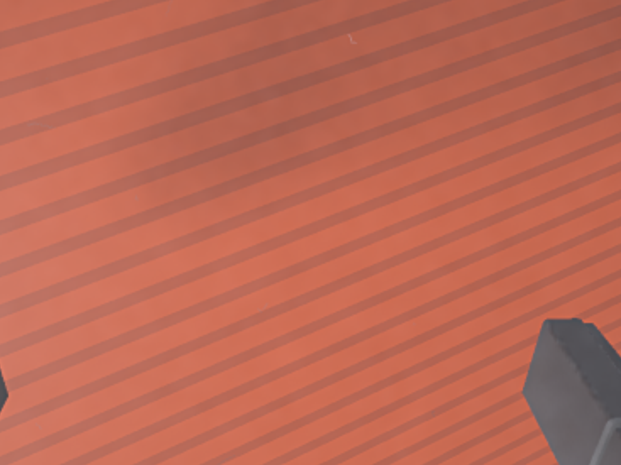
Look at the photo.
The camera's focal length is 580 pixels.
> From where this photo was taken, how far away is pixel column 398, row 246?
19.3 cm
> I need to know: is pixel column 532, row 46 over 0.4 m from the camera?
No
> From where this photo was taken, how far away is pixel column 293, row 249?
17.9 cm
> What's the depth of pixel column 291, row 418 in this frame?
19.6 cm
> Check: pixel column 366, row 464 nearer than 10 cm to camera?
No
